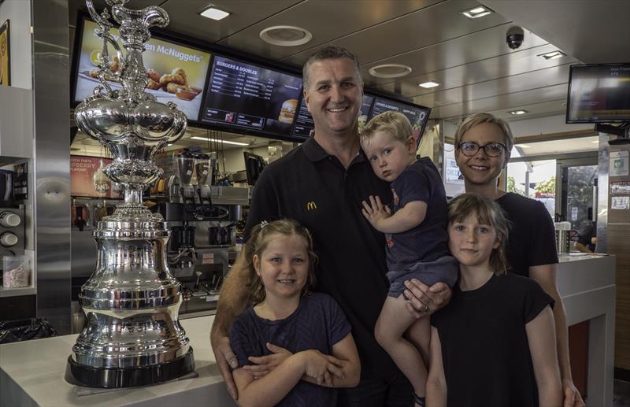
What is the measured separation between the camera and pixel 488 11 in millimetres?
3814

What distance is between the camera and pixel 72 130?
14.3 feet

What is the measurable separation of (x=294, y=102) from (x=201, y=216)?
5.38ft

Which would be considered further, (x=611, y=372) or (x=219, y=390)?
(x=611, y=372)

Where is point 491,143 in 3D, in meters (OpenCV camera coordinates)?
(0.66, -0.22, 1.88)

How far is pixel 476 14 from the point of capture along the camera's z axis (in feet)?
12.7

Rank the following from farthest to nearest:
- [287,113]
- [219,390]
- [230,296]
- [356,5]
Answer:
[287,113] > [356,5] > [230,296] > [219,390]

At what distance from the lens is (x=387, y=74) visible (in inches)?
219

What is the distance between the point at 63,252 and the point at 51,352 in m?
1.94

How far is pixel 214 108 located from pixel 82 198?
177cm

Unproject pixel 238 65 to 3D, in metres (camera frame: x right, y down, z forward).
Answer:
(-0.71, -1.27, 4.68)

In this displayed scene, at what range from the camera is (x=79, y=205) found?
13.4 ft

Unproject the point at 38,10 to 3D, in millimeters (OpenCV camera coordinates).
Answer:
(-1809, -1264, 3312)

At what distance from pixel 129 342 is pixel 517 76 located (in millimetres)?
5432

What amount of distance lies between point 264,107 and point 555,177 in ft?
19.2

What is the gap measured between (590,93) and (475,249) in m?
3.50

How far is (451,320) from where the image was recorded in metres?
1.69

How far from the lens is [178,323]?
151 cm

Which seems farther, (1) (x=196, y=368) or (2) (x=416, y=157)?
(2) (x=416, y=157)

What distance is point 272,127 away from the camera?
5094 mm

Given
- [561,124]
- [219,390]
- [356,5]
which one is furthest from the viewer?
[561,124]

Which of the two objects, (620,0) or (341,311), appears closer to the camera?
(341,311)

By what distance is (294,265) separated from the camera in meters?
1.54
